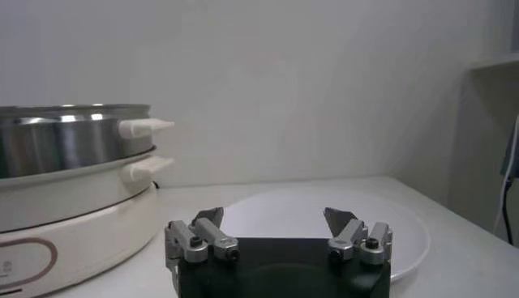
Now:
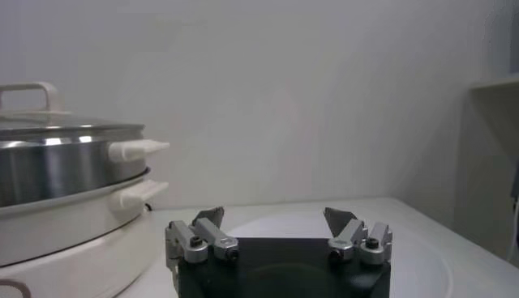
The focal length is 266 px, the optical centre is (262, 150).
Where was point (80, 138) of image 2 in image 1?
[92, 116]
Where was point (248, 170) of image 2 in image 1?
[250, 150]
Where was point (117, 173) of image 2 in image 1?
[127, 148]
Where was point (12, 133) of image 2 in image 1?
[33, 110]
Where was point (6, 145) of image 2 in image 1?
[28, 121]
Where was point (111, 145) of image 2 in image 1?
[121, 122]
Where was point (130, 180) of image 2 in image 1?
[138, 155]
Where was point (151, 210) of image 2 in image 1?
[158, 187]
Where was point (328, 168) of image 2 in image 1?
[327, 148]
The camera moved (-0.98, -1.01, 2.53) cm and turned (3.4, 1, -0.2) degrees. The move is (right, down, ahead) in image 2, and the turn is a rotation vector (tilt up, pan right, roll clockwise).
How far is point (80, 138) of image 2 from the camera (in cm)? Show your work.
Same point in image 1: (92, 116)
Lens distortion: small
Without the rotation = (92, 116) rotated by (-3.4, -1, 0.2) degrees = (87, 131)
Disparity in x = 87 - 80 = 7 px, too small to triangulate
Depth ≈ 28.9 cm
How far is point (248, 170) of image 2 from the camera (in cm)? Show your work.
Same point in image 1: (250, 150)
Lens distortion: small
Without the rotation = (250, 150) rotated by (-3.4, -1, 0.2) degrees = (245, 166)
Disparity in y = 166 - 170 = -4 px, too small to triangulate
Depth ≈ 68.6 cm
